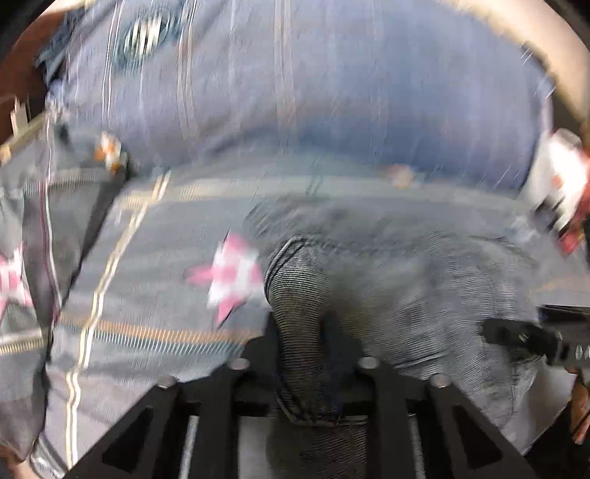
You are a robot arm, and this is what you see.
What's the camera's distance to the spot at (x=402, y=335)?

0.175 meters

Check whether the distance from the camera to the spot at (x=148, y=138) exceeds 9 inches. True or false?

true

